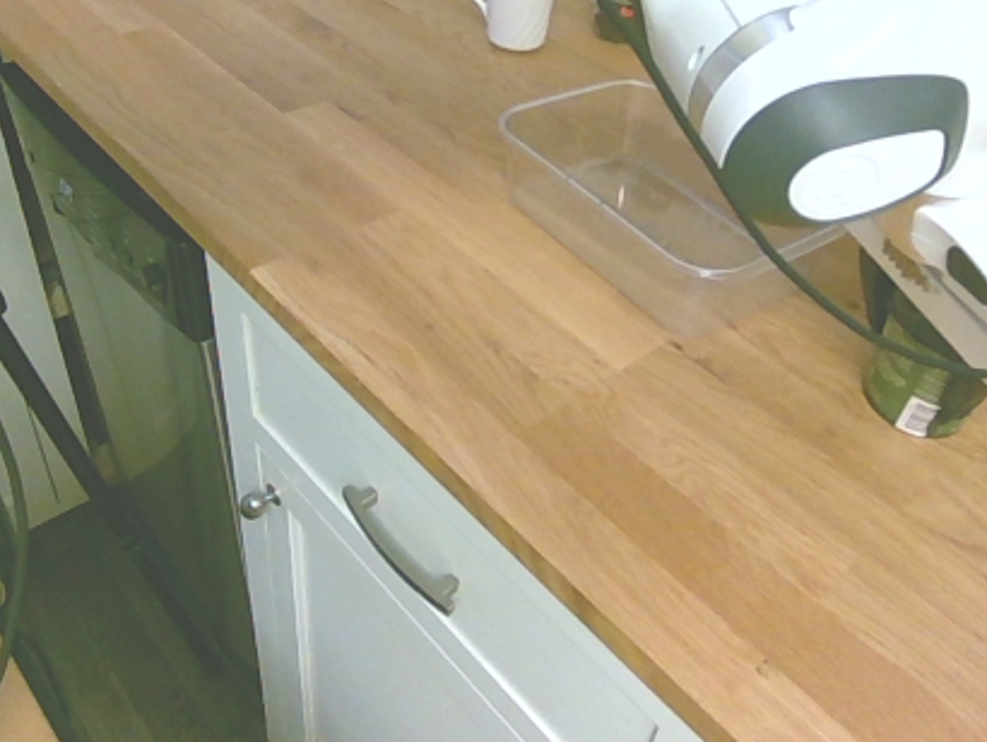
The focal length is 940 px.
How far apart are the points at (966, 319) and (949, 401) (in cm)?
9.7
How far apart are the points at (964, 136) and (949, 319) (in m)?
0.158
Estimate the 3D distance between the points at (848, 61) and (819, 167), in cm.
4.5
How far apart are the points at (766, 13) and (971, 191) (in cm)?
13.4
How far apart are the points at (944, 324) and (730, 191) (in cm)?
19.7
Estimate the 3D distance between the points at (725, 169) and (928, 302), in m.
0.204
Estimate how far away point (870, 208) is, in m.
0.422
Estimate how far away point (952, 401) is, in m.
0.584
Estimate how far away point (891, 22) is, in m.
0.386
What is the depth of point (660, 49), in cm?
47.7
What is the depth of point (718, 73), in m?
0.423
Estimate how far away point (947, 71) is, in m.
0.393
